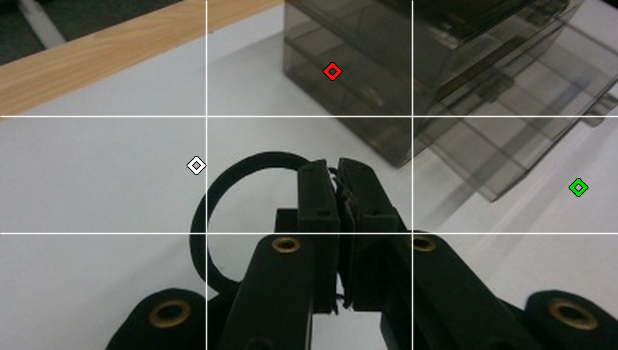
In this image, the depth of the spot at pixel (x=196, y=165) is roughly 24.4 cm.
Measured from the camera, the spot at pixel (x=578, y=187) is 26.4 cm away.
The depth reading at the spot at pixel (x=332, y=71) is 25.5 cm.
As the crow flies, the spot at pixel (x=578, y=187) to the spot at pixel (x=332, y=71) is 20.4 cm.
